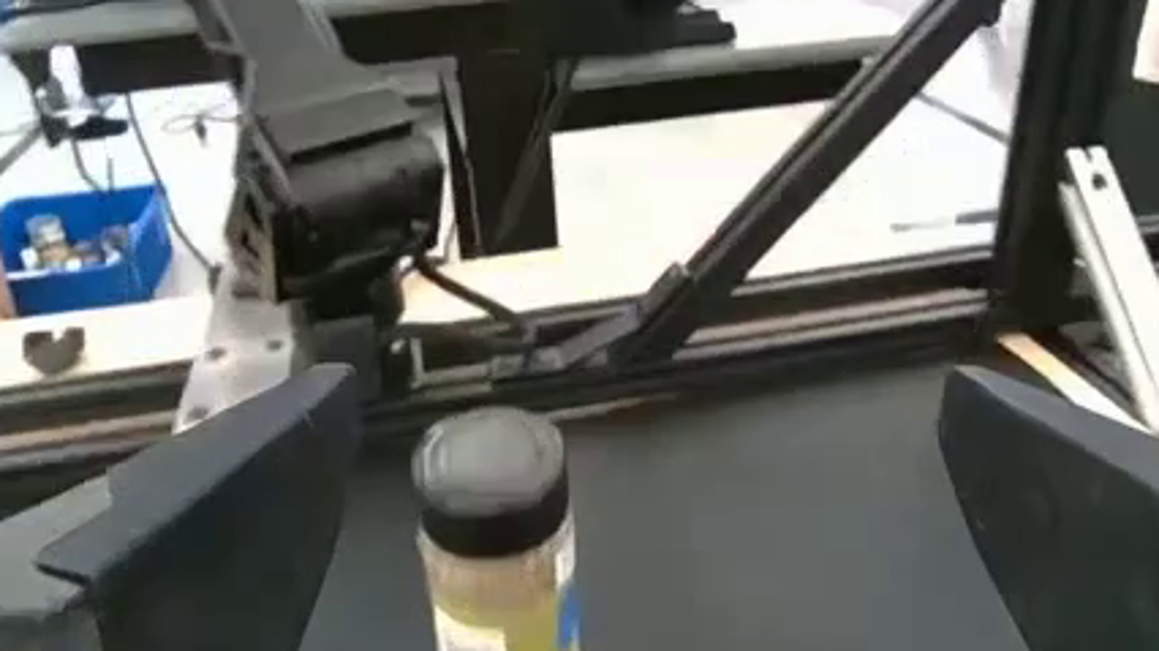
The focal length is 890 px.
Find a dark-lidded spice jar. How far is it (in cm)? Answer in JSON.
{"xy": [496, 567], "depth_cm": 24.1}
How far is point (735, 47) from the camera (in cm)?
77.8
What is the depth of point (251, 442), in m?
0.083
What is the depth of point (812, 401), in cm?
43.5
